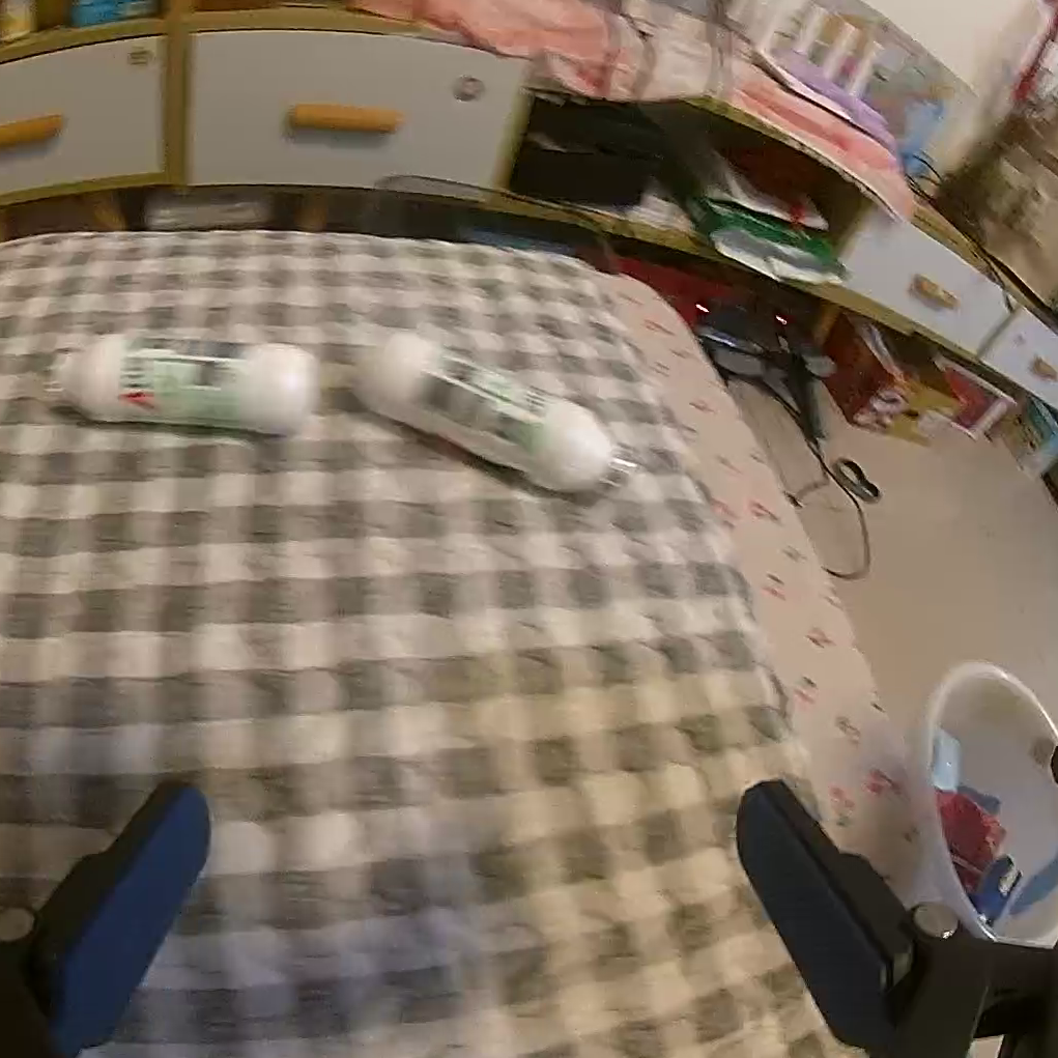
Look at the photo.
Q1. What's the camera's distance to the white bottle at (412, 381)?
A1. Approx. 239 mm

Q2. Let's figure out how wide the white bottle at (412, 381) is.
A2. Approx. 33 mm

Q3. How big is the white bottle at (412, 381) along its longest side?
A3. Approx. 117 mm

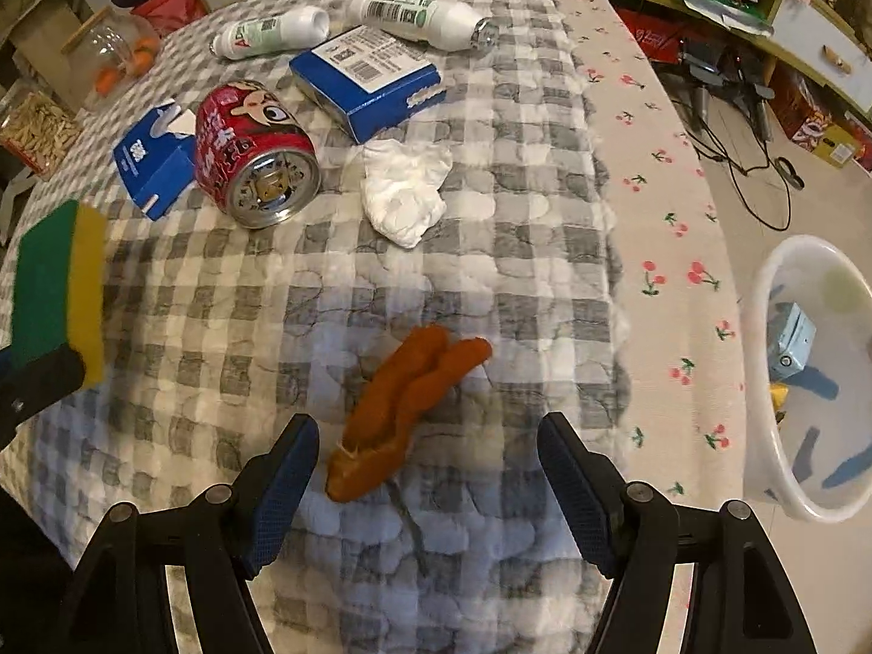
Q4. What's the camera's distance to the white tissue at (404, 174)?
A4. Approx. 145 mm

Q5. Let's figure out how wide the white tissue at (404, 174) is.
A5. Approx. 33 mm

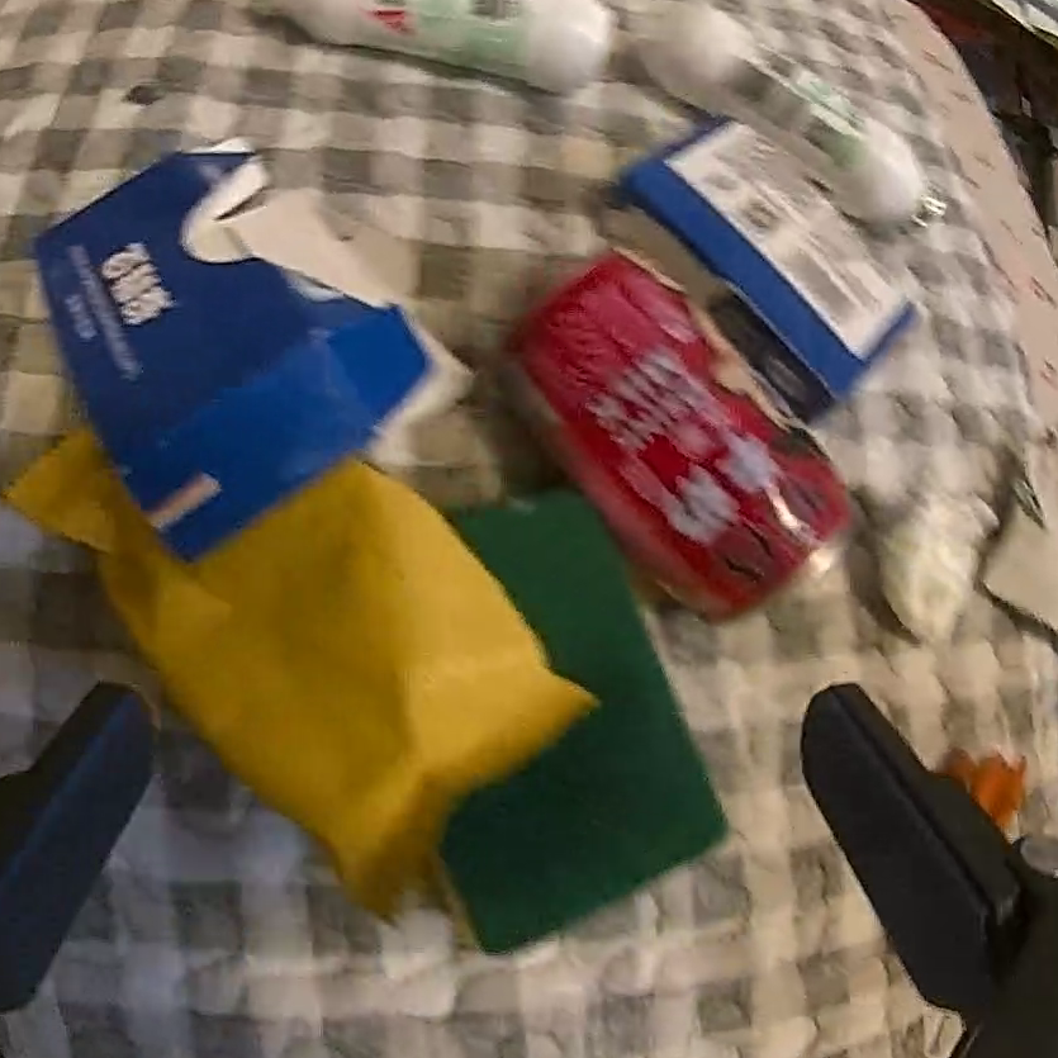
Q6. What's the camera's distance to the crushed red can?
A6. Approx. 156 mm

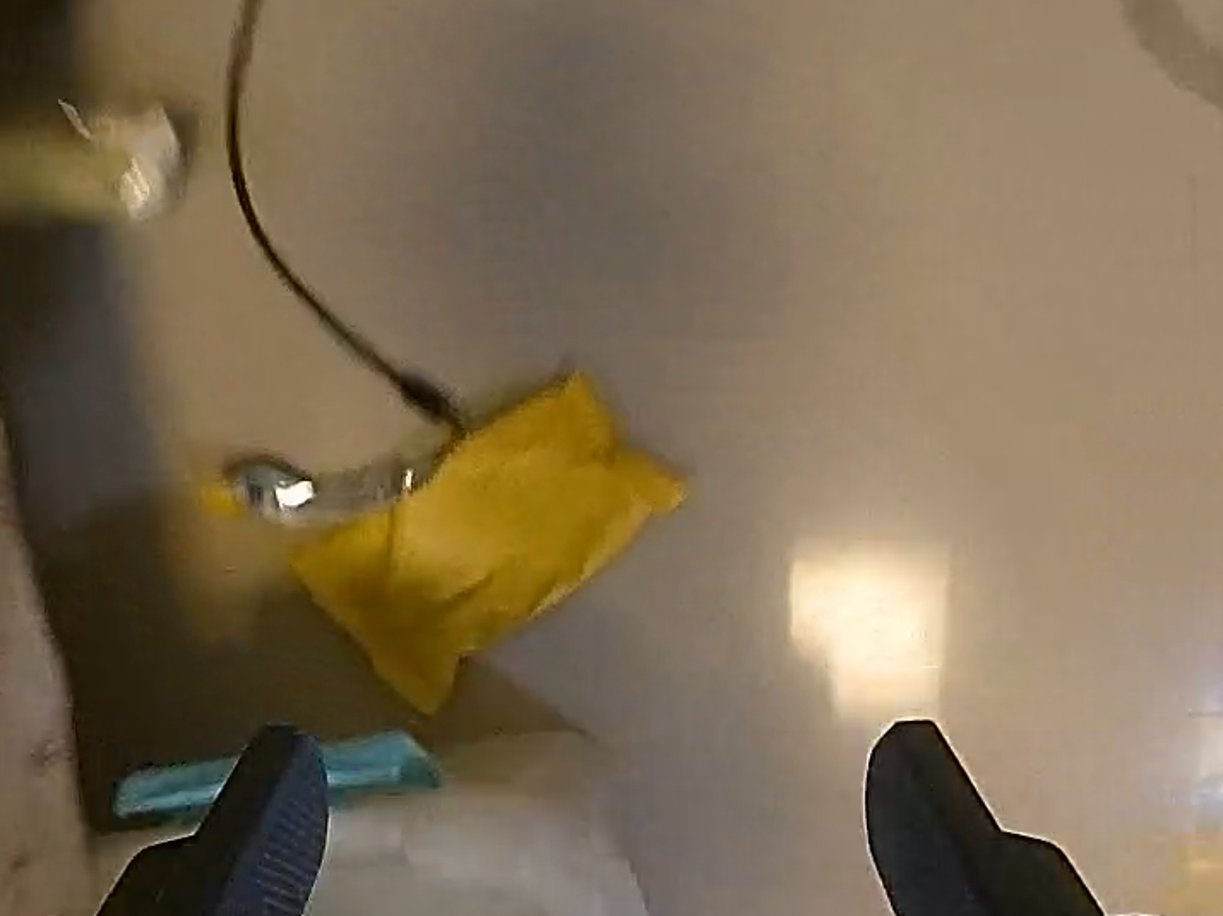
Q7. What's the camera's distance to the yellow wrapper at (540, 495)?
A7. Approx. 335 mm

